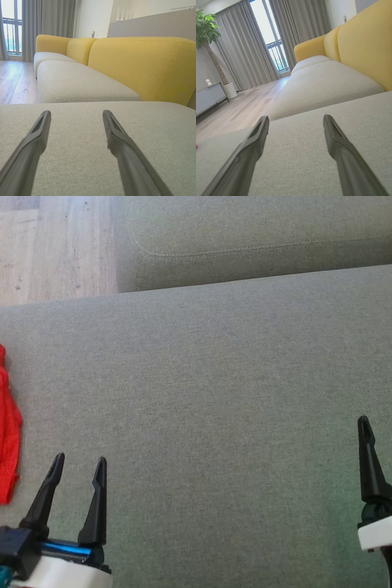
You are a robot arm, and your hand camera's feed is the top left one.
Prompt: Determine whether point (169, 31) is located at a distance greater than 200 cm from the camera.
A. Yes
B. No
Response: B

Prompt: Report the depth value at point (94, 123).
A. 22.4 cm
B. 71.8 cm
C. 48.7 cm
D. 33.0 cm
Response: D

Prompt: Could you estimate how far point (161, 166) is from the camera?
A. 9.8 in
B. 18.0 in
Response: A

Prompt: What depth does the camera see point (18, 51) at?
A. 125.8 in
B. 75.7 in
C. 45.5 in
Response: A

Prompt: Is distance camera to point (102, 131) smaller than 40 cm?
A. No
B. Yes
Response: B

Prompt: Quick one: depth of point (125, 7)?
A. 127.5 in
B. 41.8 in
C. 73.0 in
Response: C

